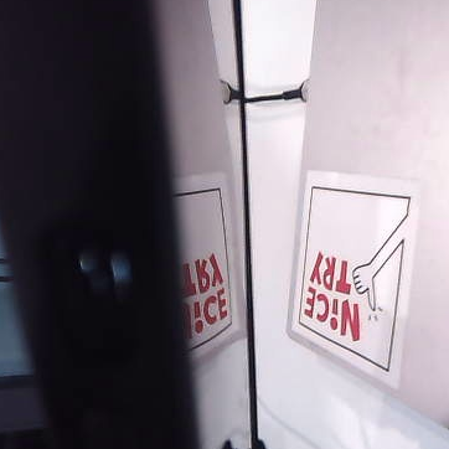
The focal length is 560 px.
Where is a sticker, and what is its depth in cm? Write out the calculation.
Location: (352, 271)
Edge pixels: (343, 362), (363, 177)
Size in pixels = sqrt((363 - 343)^2 + (362 - 177)^2) = 186 px
Physical size: about 9.0 cm
Distance = focal length * physical size / size in pixels = 560 * 9.0 / 186 = 27.1 cm
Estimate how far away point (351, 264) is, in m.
0.272
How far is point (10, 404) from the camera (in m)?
2.879
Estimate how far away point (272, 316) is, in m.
0.381
